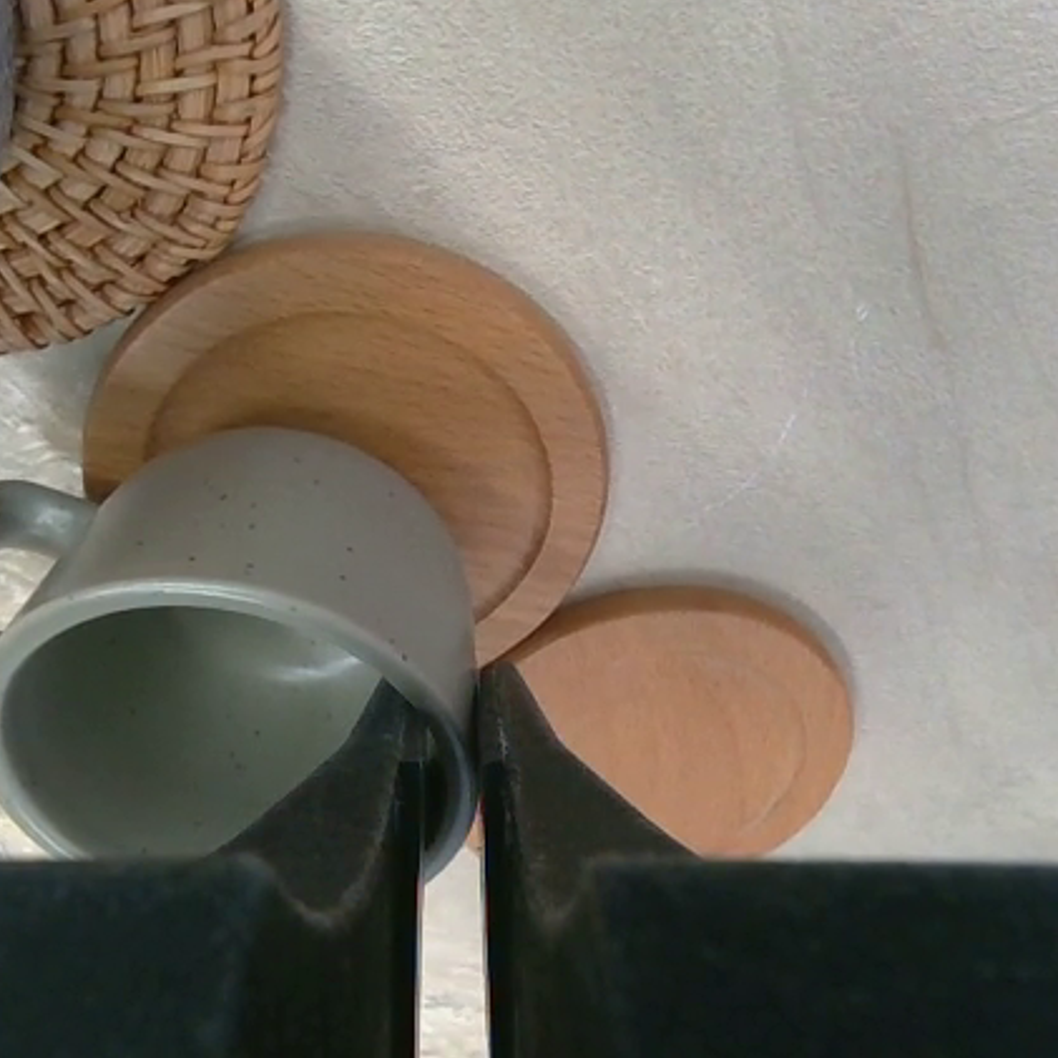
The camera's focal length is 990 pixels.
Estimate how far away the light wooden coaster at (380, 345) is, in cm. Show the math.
Real size ≈ 8.2 cm
Opposite edges: (141, 319), (601, 515)
Size in the image = sqrt((601 - 141)^2 + (515 - 319)^2) = 500 px
Distance from the camera = focal length * real size / size in the image = 990 * 8.2 / 500 = 16.2 cm
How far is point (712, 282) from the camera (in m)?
0.16
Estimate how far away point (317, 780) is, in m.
0.10
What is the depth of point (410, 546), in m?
0.14
